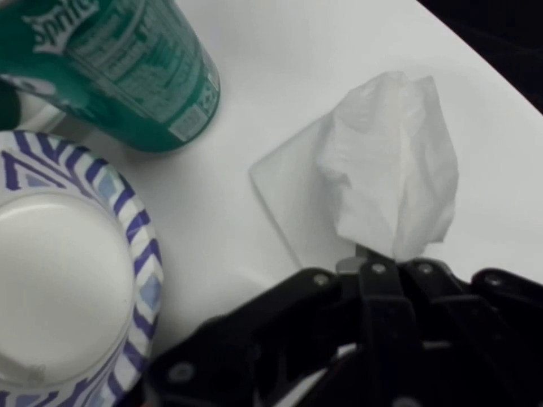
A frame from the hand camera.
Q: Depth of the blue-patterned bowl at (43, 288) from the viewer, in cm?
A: 22.0 centimetres.
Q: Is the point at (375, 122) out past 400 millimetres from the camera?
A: No.
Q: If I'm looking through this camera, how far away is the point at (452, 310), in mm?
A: 96 millimetres.
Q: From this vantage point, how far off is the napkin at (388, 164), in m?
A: 0.139 metres.
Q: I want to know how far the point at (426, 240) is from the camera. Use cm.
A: 14.0 centimetres.
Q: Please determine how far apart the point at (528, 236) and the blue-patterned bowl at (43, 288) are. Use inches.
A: 9.6 inches.
